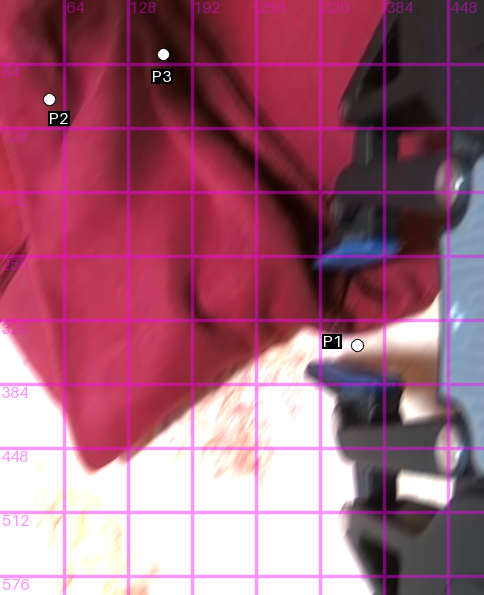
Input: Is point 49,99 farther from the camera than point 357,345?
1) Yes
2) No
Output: 1)
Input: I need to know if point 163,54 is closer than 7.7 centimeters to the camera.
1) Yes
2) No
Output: 2)
